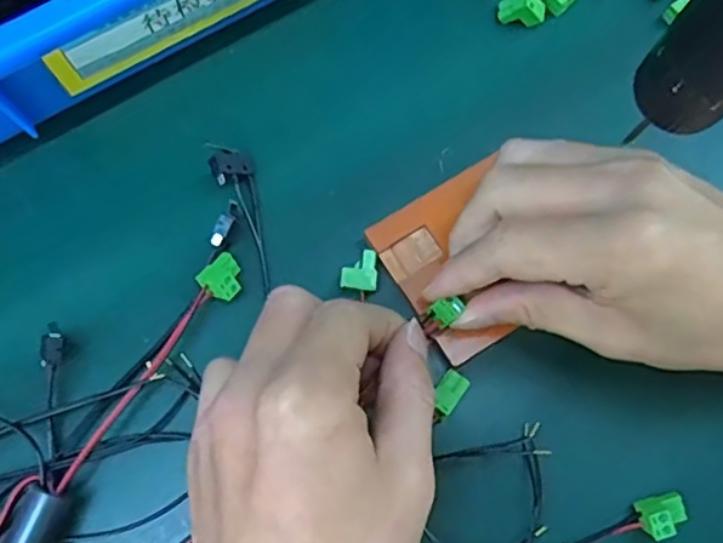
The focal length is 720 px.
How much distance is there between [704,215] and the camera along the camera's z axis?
0.246m

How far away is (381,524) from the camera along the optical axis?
0.734 feet

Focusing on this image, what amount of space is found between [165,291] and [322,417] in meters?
0.139

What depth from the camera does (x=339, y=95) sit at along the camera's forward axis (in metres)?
0.356

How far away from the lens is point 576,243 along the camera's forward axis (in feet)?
0.799

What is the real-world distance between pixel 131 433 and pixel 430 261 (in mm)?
149

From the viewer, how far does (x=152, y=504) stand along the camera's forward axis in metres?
0.301

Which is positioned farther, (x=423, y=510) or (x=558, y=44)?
(x=558, y=44)

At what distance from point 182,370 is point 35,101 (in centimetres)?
13.6

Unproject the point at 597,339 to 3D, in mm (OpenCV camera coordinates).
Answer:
(89, 26, 272)

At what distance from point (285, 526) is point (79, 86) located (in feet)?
0.727

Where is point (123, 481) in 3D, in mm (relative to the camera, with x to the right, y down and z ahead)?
(-100, 89, 303)

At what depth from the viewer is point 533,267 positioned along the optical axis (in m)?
0.256

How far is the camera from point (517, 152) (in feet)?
0.942

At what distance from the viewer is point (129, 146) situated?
0.339 metres

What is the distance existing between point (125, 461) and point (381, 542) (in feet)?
0.438

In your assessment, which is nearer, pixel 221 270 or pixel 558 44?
pixel 221 270

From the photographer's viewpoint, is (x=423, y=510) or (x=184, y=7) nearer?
(x=423, y=510)

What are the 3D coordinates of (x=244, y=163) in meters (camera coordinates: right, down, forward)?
(-0.054, -0.050, 0.330)

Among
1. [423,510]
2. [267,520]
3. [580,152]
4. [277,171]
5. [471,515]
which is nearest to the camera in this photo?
[267,520]

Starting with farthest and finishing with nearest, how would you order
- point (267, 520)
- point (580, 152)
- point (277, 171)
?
point (277, 171)
point (580, 152)
point (267, 520)

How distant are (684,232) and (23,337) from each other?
0.271m

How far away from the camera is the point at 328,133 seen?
35.4 centimetres
